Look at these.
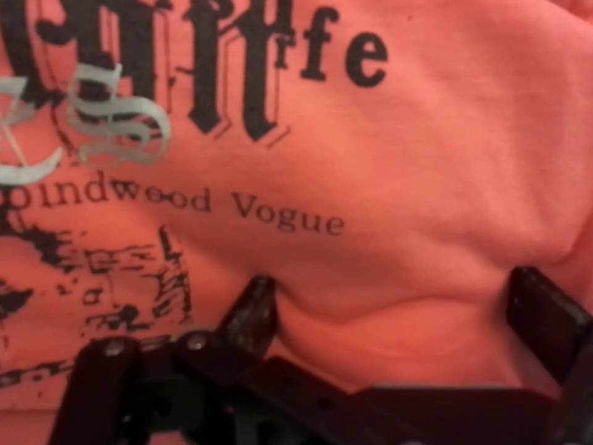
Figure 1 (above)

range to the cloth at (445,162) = 130 mm.
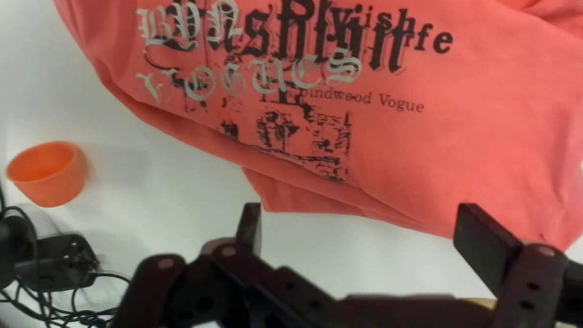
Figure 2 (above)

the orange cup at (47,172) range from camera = 342 mm.
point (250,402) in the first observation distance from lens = 95 mm.
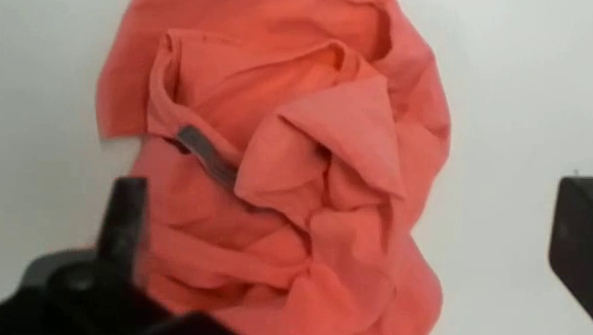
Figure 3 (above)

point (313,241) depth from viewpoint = 427 mm.
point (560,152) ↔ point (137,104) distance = 286 mm.
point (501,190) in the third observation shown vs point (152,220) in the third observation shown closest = Point (152,220) in the third observation shown.
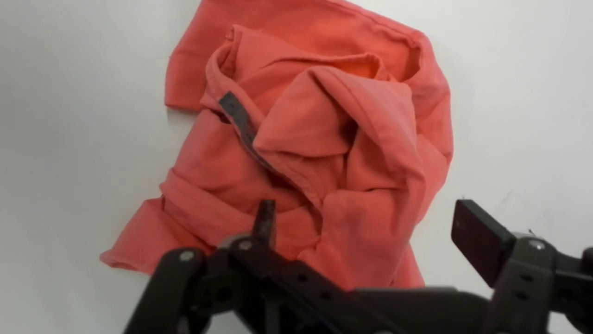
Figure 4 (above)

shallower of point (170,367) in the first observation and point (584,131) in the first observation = Point (170,367) in the first observation.
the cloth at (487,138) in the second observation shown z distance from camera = 240 mm.
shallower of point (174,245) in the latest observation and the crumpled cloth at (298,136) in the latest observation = The crumpled cloth at (298,136) in the latest observation.
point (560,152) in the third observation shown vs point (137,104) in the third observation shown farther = Point (560,152) in the third observation shown.
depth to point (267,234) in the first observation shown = 134 mm.
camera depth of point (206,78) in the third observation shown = 423 mm.
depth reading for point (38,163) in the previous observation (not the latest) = 465 mm.
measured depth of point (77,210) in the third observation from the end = 394 mm.
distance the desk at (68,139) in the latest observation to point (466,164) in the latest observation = 318 mm.
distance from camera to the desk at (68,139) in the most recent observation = 265 mm.
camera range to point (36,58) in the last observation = 249 mm.
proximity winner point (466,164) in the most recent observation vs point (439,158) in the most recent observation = Point (439,158) in the most recent observation.
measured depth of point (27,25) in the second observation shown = 297 mm.
